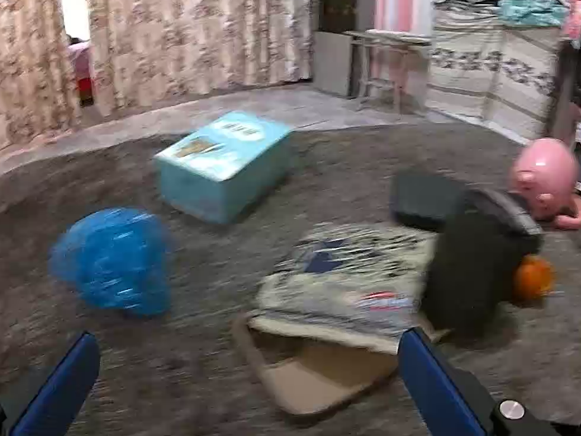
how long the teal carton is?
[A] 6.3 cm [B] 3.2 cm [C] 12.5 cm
[C] 12.5 cm
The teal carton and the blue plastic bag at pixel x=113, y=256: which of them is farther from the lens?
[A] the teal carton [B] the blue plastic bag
[A] the teal carton
